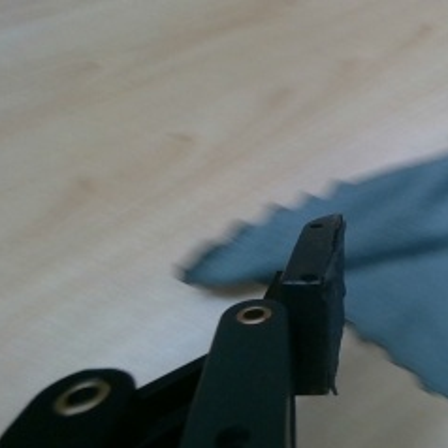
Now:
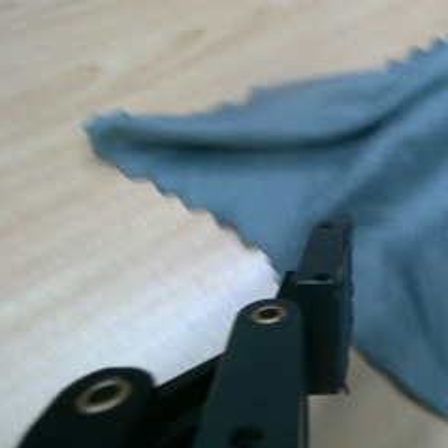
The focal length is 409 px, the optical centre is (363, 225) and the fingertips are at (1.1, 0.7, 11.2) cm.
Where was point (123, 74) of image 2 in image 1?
[217, 143]
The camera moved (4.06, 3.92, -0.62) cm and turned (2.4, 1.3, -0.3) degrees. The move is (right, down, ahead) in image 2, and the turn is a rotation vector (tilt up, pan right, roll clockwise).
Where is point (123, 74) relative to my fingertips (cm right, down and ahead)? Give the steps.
In image 1: (217, 143)
Lens distortion: small
Without the rotation = (217, 143) rotated by (-2.4, -1.3, 0.3) degrees = (208, 159)
Shift in x = 208 − 123 = 85 px
Pixels from centre = 208 − 363 = -155 px
Depth = (focal length × move right − pixels from centre × move ahead) ÷ shift = (409 × 4.06 − (-155) × (-0.62)) ÷ 85 = (1660.54 − 96.1) ÷ 85 = 1564.44 ÷ 85 = 18.4 cm
Right of the camera = (x − centre x) × depth ÷ focal length = (123 − 363) × 18.4 ÷ 409 = -10.8 cm
Down from the camera = (y − centre y) × depth ÷ focal length = (74 − 225) × 18.4 ÷ 409 = -6.8 cm
From the fingertips = (right, down, depth) − fingertips = (-10.8, -6.8, 18.4) − (1.1, 0.7, 11.2) = (-11.9, -7.5, 7.2) cm
Between the fingers? no
